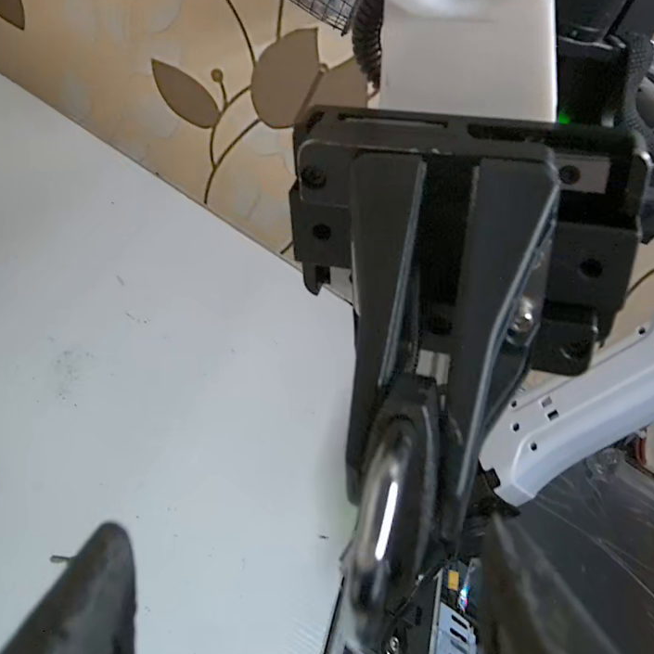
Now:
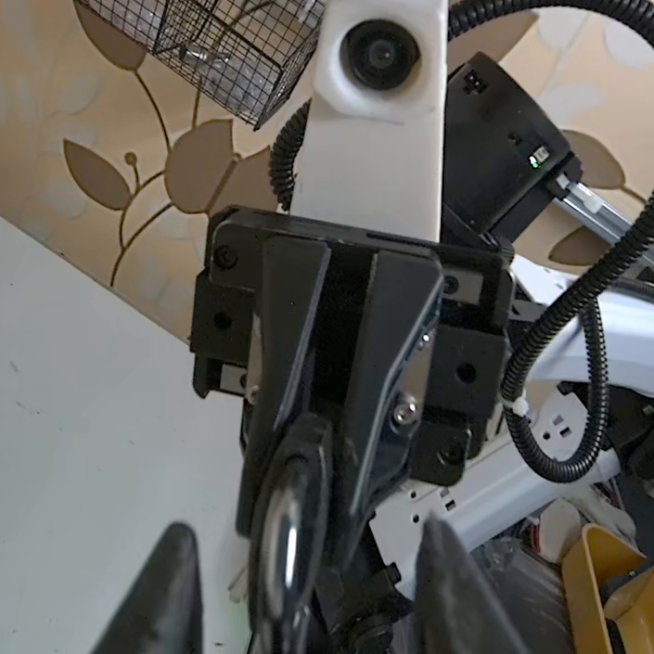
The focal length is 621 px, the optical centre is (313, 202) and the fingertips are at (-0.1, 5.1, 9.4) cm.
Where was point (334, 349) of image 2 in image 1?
[442, 248]
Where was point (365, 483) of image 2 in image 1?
[481, 410]
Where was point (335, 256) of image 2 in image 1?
[431, 171]
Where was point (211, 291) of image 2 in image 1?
[304, 209]
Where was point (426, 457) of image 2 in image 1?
[548, 354]
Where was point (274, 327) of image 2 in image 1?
[369, 255]
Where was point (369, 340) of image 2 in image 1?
[476, 256]
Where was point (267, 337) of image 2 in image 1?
[364, 264]
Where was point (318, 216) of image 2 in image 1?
[411, 108]
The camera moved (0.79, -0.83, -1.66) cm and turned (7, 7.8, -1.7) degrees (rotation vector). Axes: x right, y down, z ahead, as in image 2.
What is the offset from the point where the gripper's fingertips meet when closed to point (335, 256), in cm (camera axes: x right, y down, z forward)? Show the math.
In image 1: (431, 171)
Lens distortion: small, but non-square pixels can throw off triangulation
Estimated depth ≈ 17.7 cm
Right of the camera = (x - centre x) · depth / focal length = (335 - 313) · 17.7 / 621 = 0.6 cm
Down from the camera = (y - centre y) · depth / focal length = (256 - 202) · 17.7 / 621 = 1.5 cm
Offset = (right, down, depth) - fingertips = (0.6, 1.5, 17.7) - (-0.1, 5.1, 9.4) = (0.7, -3.6, 8.3) cm
Between the fingers? no
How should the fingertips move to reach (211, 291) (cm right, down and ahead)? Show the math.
In image 1: (304, 209)
Lens distortion: small, but non-square pixels can throw off triangulation
Estimated depth ≈ 20.0 cm
Right of the camera ≈ -3.3 cm
Down from the camera ≈ 2.7 cm
Offset = (right, down, depth) - fingertips = (-3.3, 2.7, 20.0) - (-0.1, 5.1, 9.4) = (-3.2, -2.4, 10.6) cm
Between the fingers? no
